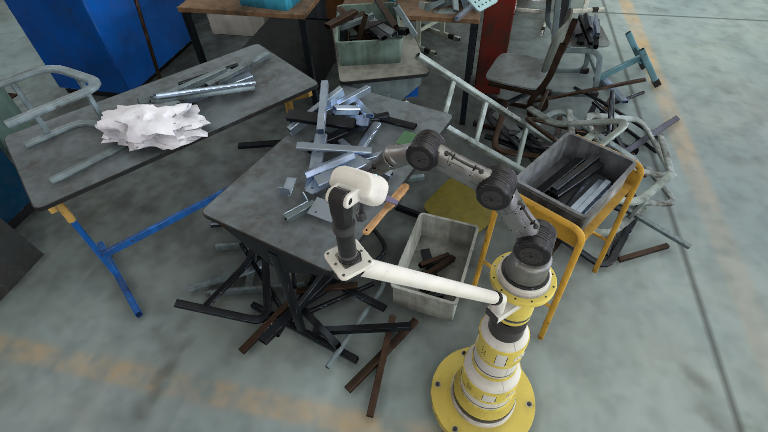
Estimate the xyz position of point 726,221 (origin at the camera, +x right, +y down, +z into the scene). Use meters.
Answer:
(1.919, 0.031, 2.443)

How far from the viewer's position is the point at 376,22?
2.273 meters

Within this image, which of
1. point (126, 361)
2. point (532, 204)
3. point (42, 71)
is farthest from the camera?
point (126, 361)

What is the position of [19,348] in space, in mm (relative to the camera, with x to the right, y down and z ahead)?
(-1710, 622, 2045)

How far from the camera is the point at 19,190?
99.09 inches

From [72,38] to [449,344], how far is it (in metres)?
3.398

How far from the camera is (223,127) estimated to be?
6.161ft

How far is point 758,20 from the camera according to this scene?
414.3 centimetres

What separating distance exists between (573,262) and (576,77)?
8.173 ft

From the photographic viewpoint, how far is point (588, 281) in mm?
2200

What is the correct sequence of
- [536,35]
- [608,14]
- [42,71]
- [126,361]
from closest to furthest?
1. [42,71]
2. [126,361]
3. [536,35]
4. [608,14]

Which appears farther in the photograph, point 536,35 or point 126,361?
point 536,35

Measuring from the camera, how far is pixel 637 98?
10.850ft

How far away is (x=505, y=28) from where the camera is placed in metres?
3.023

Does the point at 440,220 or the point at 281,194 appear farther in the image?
the point at 440,220

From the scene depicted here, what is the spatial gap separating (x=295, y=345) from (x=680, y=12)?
15.850 ft

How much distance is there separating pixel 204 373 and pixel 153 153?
0.976 m

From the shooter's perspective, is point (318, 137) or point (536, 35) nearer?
point (318, 137)

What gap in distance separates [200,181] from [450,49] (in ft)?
8.102

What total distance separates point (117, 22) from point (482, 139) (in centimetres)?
281.8

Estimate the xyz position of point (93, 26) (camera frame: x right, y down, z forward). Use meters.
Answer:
(-2.042, -1.332, 3.064)

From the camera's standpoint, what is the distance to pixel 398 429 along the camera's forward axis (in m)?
1.749

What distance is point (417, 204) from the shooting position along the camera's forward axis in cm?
261.0
